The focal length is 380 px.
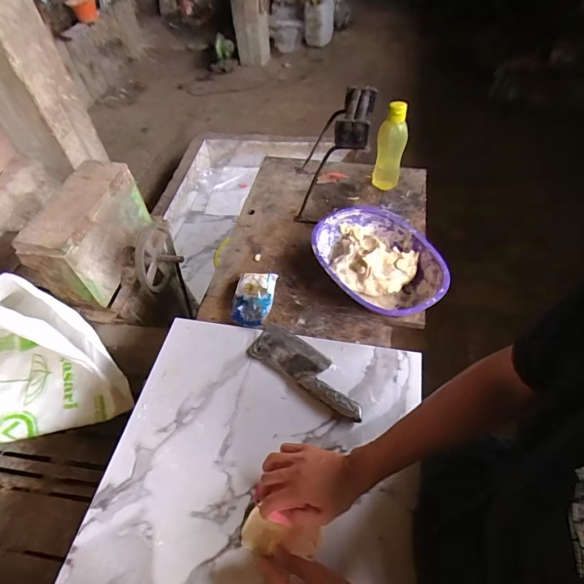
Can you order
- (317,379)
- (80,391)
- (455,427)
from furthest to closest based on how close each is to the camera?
(80,391)
(317,379)
(455,427)

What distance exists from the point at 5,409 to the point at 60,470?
21.4cm

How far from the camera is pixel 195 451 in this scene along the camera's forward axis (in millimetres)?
629

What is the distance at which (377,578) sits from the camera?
20.09 inches

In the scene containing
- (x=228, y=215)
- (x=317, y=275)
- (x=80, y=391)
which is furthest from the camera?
(x=228, y=215)

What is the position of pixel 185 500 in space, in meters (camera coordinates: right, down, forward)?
(-0.165, 0.322, 0.588)

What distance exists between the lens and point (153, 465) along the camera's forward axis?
2.043ft

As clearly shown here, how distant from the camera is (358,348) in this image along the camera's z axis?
0.73m

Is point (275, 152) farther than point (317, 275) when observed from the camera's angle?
Yes

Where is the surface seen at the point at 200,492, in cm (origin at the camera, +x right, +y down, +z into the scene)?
(-14.2, 31.2, 59.2)

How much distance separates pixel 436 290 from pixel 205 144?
6.737 feet

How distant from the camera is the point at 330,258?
2.868 ft

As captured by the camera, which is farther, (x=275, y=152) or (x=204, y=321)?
(x=275, y=152)

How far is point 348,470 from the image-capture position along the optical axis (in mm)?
517

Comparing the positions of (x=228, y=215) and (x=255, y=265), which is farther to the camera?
(x=228, y=215)

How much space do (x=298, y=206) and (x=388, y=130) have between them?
0.28 meters

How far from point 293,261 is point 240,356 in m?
0.27

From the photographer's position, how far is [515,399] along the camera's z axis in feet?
1.37

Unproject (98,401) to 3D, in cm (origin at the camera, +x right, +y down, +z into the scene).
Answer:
(-49.1, 27.8, 96.3)

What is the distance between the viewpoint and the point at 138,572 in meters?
0.53

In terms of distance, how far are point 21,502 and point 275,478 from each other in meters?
0.83

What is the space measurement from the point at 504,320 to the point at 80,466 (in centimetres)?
165.8

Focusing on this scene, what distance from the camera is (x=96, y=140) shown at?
177.5cm
